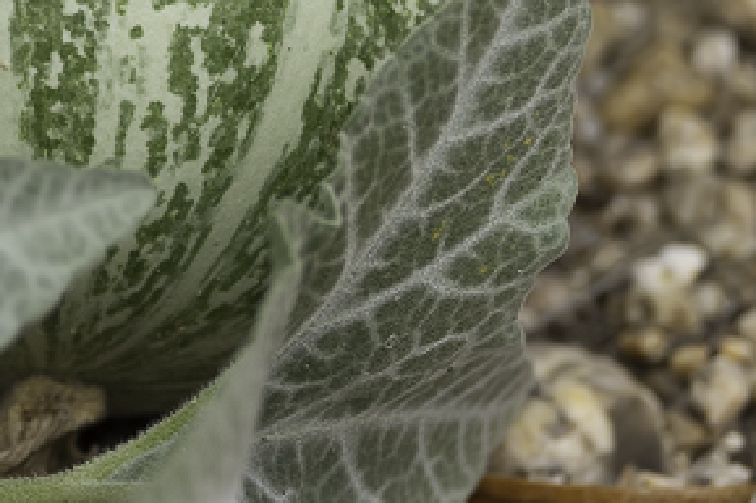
### I'd like to know which is nearer the camera: the silvery green leaf at pixel (443, 229) or the white rock at pixel (582, 420).
the silvery green leaf

